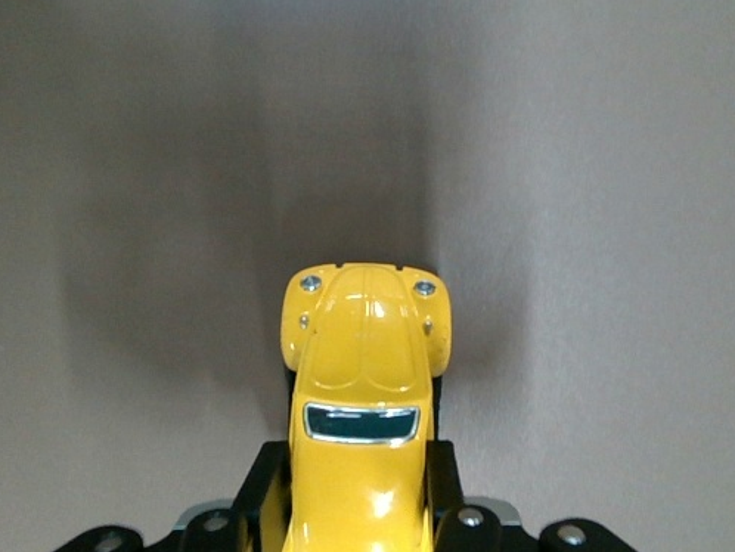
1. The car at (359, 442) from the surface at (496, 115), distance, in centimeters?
9.3 centimeters
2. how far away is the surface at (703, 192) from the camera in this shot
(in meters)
0.156 meters
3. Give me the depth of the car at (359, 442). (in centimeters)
13.7 centimeters
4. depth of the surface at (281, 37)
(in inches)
6.0 inches
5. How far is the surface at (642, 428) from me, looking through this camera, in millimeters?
169 millimeters
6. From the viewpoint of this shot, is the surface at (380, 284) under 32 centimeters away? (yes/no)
yes
